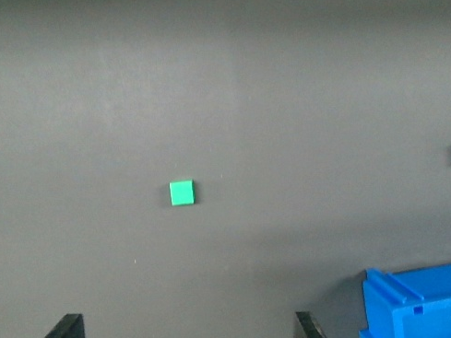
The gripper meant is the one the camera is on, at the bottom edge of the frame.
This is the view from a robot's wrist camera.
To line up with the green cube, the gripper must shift left.
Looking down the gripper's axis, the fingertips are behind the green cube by seventeen inches.
